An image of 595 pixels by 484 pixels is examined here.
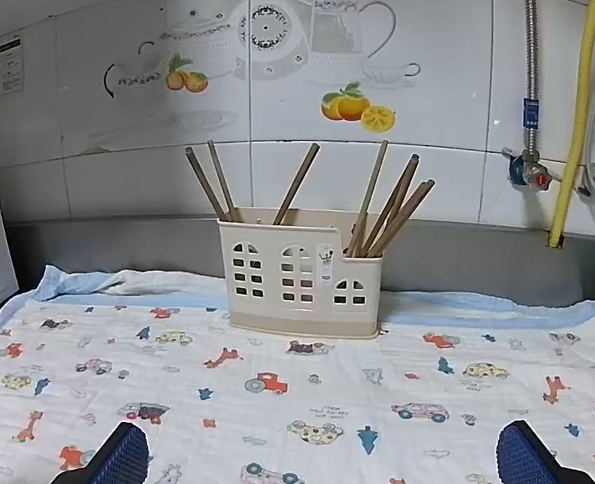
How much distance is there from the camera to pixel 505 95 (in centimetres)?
53.3

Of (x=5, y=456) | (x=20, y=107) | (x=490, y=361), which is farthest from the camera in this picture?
(x=20, y=107)

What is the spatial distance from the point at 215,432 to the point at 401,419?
178mm

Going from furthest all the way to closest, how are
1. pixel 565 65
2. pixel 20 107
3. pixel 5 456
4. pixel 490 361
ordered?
pixel 20 107
pixel 565 65
pixel 490 361
pixel 5 456

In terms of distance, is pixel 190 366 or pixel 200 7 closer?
pixel 190 366

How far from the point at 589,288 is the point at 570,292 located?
1.38 inches

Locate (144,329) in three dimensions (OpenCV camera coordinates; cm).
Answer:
(-20.5, 11.2, 54.7)

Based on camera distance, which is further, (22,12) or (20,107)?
(20,107)

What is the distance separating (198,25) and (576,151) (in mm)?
561

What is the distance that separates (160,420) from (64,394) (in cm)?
13.2

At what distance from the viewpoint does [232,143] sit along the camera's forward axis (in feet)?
2.009

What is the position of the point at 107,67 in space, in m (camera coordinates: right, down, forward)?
(-0.294, -0.280, 0.592)

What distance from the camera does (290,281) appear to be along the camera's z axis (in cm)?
51.0

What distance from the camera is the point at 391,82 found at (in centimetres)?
55.4

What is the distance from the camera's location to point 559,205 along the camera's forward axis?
1.813 ft

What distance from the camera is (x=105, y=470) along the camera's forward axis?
0.080 meters

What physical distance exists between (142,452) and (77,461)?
0.314 m

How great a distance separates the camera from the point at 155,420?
385 mm

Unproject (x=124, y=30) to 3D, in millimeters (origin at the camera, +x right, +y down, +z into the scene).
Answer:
(-263, -330, 570)

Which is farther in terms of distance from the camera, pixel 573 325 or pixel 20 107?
pixel 20 107

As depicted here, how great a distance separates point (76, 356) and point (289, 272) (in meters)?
0.292

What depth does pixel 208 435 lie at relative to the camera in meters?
0.368

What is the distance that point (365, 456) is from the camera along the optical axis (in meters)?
0.339
